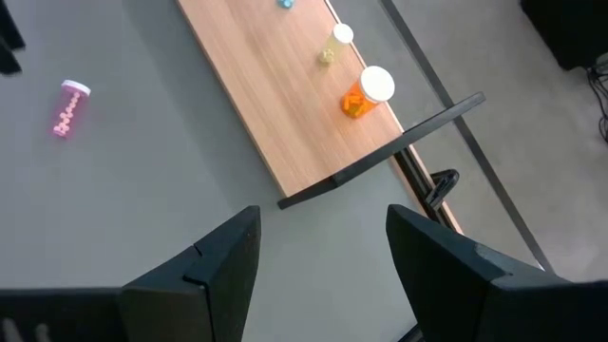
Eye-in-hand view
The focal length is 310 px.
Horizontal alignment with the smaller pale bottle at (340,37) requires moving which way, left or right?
It's right for the smaller pale bottle at (340,37).
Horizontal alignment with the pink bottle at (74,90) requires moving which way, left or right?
It's left for the pink bottle at (74,90).
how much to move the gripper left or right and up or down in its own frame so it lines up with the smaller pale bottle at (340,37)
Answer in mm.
Go 35 millimetres right and 74 millimetres up.
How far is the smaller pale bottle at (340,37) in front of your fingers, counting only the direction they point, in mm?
306 millimetres along the approach axis.
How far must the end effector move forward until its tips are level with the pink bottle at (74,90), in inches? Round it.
Looks like 10 inches.
